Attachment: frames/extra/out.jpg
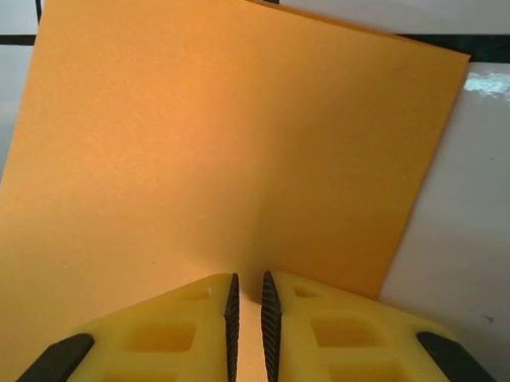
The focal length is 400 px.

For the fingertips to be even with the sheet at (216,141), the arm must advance 1.5 cm.
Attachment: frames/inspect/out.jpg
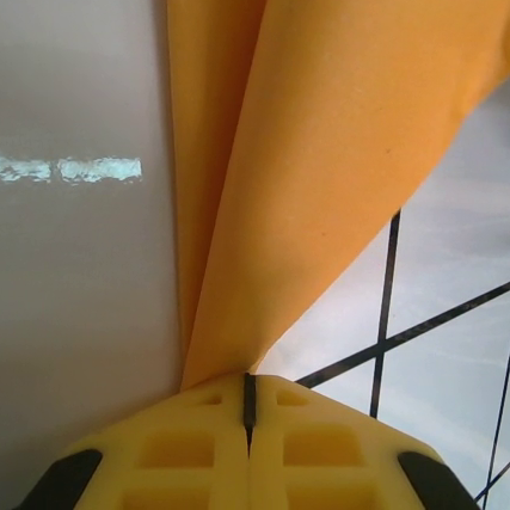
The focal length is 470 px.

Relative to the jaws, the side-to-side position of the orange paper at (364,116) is 1.8 cm right.
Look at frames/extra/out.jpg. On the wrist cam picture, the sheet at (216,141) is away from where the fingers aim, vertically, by 3.2 cm up.
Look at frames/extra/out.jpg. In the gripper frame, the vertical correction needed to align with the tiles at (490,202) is 3.7 cm up.
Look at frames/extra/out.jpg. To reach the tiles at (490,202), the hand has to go right.
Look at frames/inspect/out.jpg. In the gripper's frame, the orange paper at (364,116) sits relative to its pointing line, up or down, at 5.5 cm up.
